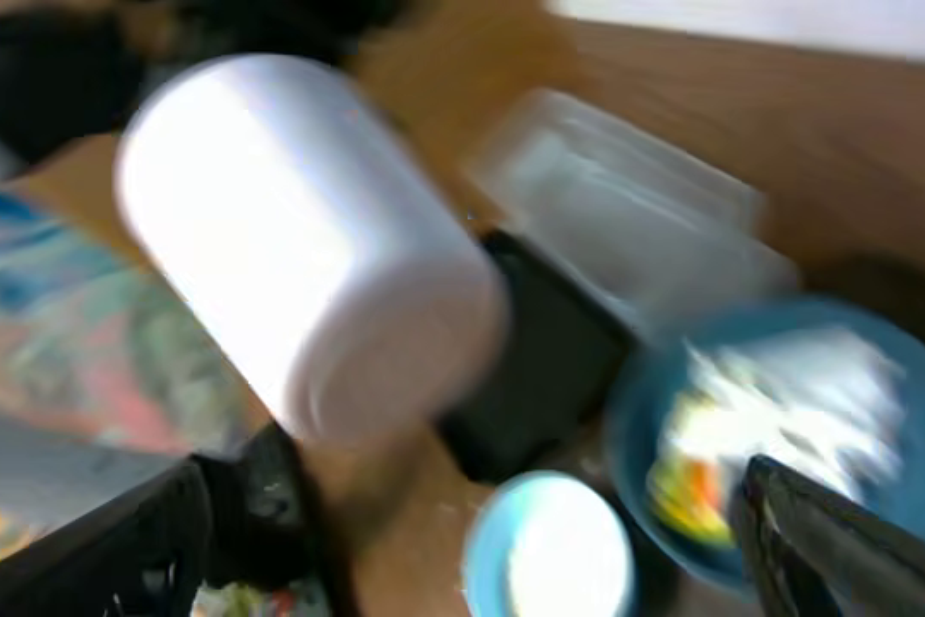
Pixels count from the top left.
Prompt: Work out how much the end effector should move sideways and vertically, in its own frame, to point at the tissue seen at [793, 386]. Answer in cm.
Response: Right 22.6cm and down 13.6cm

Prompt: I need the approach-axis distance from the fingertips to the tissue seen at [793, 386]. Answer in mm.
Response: 252mm

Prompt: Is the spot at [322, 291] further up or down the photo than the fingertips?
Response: Up

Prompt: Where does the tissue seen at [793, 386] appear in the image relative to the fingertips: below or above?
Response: Above

